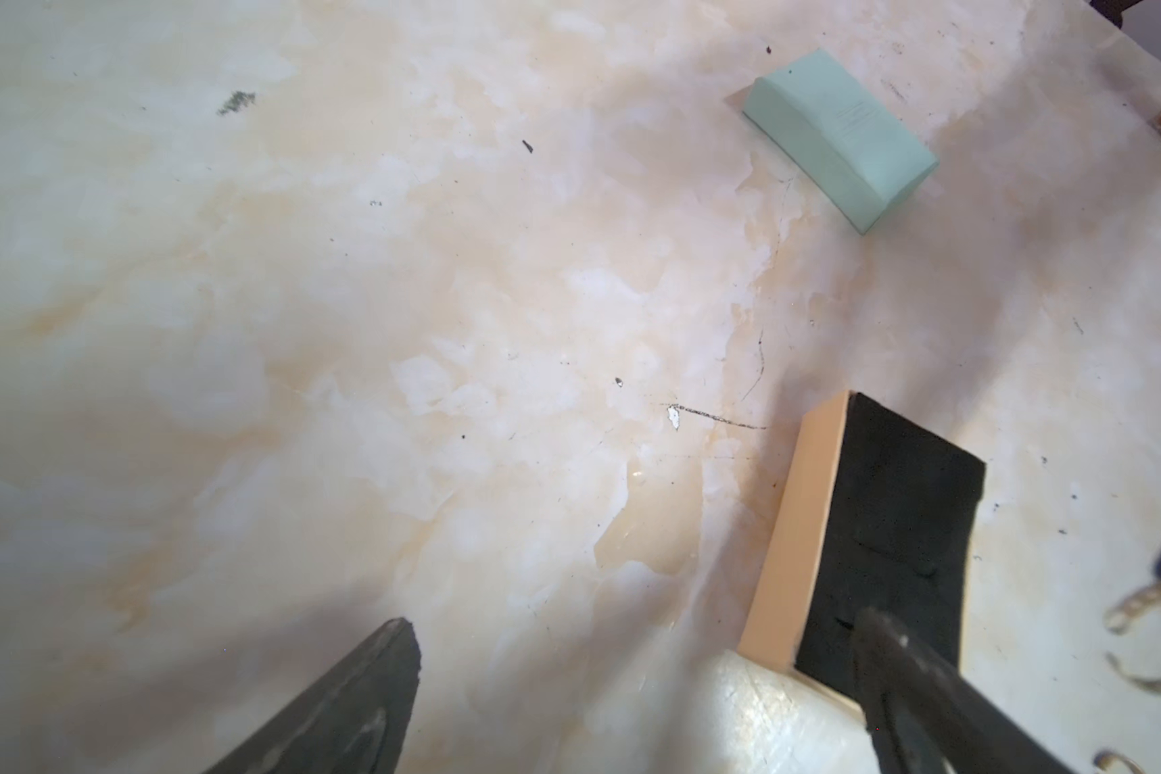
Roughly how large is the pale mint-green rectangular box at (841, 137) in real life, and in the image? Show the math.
Physical size ≈ 7.9 cm
Endpoints: (775, 70), (902, 199)
Size in pixels = √((902 − 775)² + (199 − 70)²) = 181 px
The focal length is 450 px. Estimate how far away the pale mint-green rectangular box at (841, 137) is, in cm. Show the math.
Distance = focal length × physical size ÷ size in pixels = 450 × 7.9 ÷ 181 = 19.6 cm
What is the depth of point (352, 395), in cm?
13.0
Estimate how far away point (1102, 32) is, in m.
0.367
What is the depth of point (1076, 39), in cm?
34.9
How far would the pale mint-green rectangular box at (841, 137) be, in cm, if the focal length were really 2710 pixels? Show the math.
Distance = focal length × physical size ÷ size in pixels = 2710 × 7.9 ÷ 181 = 118.3 cm
